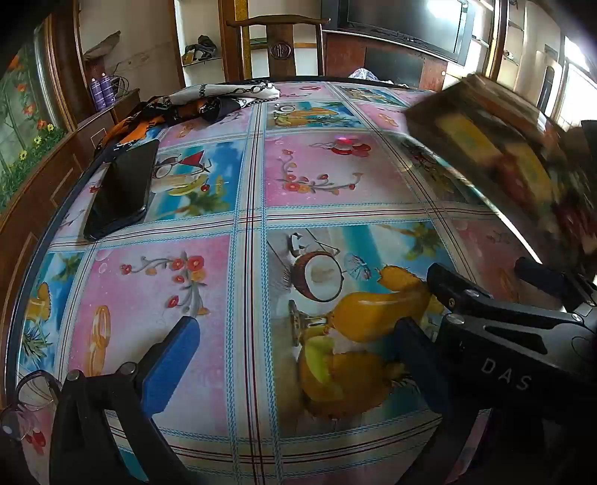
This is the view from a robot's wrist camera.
Between the spot at (195, 106) and the table at (246, 209), the one that lies farther from the camera is the spot at (195, 106).
In the comparison between the black phone at (123, 190) and the patterned scarf at (209, 101), the closer to the camera is the black phone.
The camera sees the spot at (294, 385) at a depth of 3.8 in.
